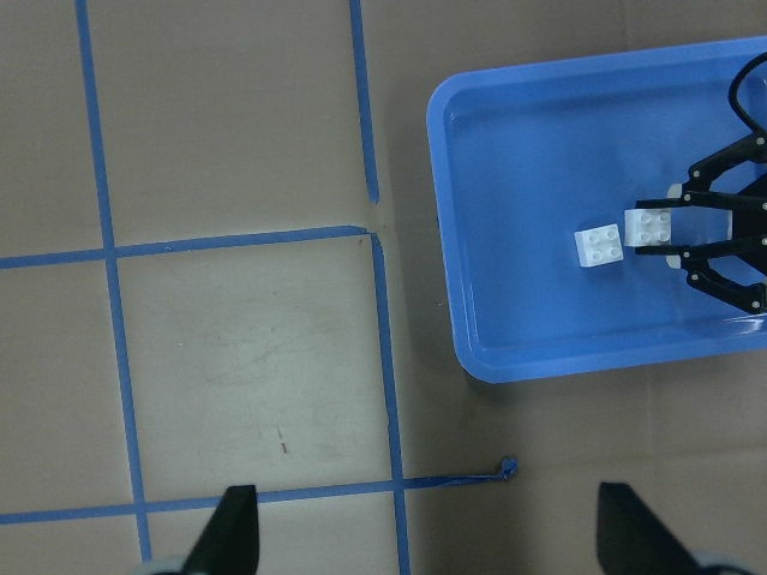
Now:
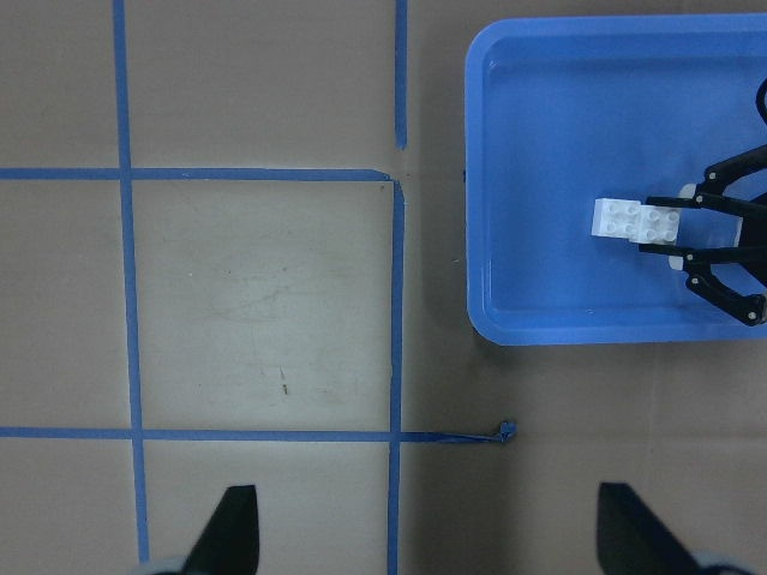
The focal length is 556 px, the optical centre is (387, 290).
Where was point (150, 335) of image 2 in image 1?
[146, 408]
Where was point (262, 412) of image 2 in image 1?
[263, 473]
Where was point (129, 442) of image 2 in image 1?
[132, 517]
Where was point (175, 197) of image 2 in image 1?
[160, 270]
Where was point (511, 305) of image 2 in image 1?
[499, 342]
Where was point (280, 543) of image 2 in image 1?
out of view
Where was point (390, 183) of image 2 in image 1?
[367, 236]
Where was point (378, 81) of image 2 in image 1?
[346, 140]
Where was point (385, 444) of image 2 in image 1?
[390, 493]
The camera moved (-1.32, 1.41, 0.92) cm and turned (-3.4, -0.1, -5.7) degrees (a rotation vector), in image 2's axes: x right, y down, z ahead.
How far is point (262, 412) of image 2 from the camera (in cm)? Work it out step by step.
Same point in image 1: (263, 473)
Lens distortion: small
Corrected for the turn = (263, 473) rotated by (3.4, 0.1, 5.7) degrees = (250, 424)
Shift in x = 250 - 262 = -12 px
Pixels from centre = 250 - 387 = -137 px
Depth = (focal length · move right - pixels from centre · move ahead) / shift = (556 · (-1.32) - (-137) · 0.92) / (-12) = (-733.92 - (-126.04)) / (-12) = -607.88 / (-12) = 50.7 cm
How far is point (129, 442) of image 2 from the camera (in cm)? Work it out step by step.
Same point in image 1: (132, 517)
Lens distortion: small
Corrected for the turn = (132, 517) rotated by (3.4, 0.1, 5.7) degrees = (119, 454)
Shift in y = 454 - 442 = 12 px
Pixels from centre = 454 - 290 = 164 px
Depth = (focal length · move down - pixels from centre · move ahead) / shift = (556 · 1.41 - 164 · 0.92) / 12 = (783.96 - 150.88) / 12 = 633.08 / 12 = 52.8 cm
